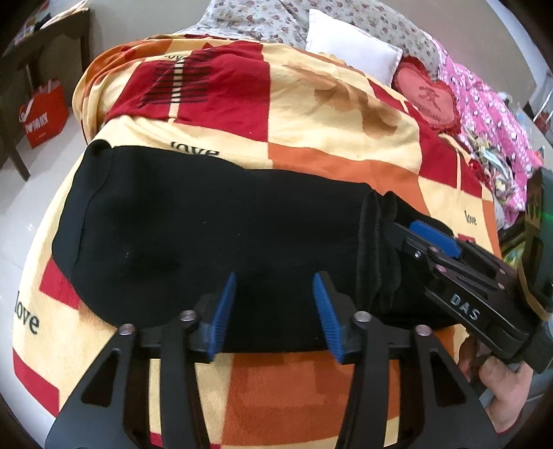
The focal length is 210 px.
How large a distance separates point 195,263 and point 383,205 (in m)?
0.162

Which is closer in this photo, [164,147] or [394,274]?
[394,274]

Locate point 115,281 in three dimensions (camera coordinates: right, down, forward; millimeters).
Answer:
(-97, 34, 101)

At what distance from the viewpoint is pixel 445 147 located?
281 millimetres

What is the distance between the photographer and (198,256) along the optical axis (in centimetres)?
13.3

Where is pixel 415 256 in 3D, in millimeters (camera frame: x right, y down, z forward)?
(101, 22, 126)

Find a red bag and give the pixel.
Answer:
(43, 117)

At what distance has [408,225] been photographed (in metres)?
0.178

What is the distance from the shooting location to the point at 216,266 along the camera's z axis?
0.135m

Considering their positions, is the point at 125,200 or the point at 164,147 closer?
the point at 125,200

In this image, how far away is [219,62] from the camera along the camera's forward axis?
218mm

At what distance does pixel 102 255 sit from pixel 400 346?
0.538 feet

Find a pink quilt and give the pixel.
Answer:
[484, 114]

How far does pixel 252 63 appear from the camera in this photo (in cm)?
22.5

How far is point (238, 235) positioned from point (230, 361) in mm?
90

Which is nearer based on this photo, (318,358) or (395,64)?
(318,358)

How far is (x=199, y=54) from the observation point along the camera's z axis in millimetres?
212

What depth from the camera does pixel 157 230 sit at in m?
0.128

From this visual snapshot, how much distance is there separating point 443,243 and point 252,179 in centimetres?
17.9
